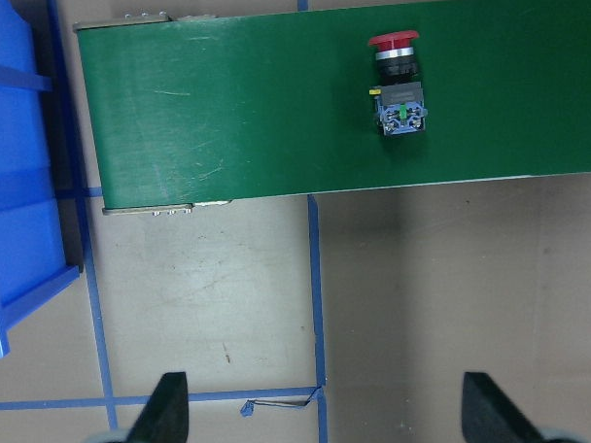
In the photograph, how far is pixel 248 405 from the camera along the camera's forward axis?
50.8 centimetres

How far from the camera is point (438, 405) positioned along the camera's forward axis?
0.512 meters

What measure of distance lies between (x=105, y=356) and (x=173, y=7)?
37.1 centimetres

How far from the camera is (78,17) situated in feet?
1.410

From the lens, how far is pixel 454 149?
0.388 meters

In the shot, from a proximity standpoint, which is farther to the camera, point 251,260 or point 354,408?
point 354,408

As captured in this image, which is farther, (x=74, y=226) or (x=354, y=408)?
(x=354, y=408)

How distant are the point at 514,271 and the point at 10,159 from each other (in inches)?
19.69

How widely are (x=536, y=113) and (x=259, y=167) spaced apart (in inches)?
9.47

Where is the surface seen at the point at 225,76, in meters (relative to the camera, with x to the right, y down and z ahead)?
(-0.058, -0.122, 0.376)

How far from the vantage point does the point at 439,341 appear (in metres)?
0.496

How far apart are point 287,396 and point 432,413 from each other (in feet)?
0.545

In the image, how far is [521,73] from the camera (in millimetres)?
378

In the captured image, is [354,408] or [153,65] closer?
[153,65]

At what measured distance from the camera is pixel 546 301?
489 mm

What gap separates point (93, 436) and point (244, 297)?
242 millimetres

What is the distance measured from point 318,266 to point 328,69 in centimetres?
20.3

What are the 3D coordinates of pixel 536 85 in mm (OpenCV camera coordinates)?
(203, -114, 379)

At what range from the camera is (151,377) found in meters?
0.502

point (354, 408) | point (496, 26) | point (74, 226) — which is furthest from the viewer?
point (354, 408)

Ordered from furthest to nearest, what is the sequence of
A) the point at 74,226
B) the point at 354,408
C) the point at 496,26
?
the point at 354,408
the point at 74,226
the point at 496,26

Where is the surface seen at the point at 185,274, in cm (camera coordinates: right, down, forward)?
(-11.7, 5.6, 48.0)

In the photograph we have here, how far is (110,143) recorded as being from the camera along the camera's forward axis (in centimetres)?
38.6
